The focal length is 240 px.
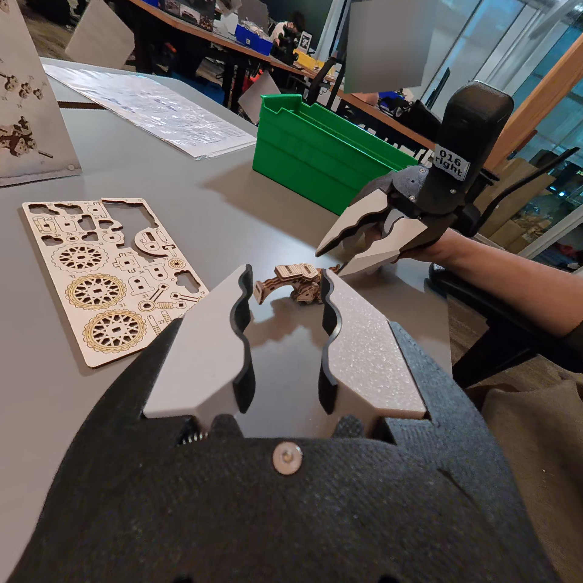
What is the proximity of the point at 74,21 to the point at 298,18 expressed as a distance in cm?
266.3

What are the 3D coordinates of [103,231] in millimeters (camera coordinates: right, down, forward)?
(-162, -52, 212)

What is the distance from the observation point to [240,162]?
42.0 cm

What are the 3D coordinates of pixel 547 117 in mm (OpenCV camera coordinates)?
(4201, -2853, 4008)

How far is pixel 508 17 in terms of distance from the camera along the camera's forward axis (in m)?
4.014

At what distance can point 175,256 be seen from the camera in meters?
0.223

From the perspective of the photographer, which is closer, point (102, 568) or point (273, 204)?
point (102, 568)

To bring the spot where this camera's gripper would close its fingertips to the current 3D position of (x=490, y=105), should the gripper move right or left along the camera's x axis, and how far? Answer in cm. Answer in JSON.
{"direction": "right", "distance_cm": 14.7}

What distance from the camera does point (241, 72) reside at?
2.531 metres

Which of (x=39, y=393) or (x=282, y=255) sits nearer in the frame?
(x=39, y=393)

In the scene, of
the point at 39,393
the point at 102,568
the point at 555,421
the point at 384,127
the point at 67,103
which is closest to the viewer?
the point at 102,568

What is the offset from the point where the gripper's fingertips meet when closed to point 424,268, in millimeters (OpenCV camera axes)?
(227, -25, 267)

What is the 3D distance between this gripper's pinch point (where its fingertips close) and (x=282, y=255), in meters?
0.140

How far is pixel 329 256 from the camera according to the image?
1.069 feet

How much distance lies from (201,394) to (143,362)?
0.079 ft

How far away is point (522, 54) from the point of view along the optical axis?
12.707 feet

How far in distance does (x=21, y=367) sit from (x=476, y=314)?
2516mm

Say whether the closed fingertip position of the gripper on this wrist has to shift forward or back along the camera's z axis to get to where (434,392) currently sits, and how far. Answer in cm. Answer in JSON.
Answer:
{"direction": "back", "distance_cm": 8.5}

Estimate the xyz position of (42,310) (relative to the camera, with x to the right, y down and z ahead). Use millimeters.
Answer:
(-157, 12, 154)

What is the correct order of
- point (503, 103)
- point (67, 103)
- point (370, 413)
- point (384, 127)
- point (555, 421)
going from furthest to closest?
point (384, 127) → point (67, 103) → point (555, 421) → point (503, 103) → point (370, 413)

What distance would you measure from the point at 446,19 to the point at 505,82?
1.640 meters

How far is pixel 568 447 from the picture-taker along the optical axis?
195mm

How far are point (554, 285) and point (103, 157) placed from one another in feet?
1.881

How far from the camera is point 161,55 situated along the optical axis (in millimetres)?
1929

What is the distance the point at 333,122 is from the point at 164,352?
0.571 m

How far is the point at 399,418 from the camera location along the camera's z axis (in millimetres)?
62

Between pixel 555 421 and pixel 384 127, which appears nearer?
pixel 555 421
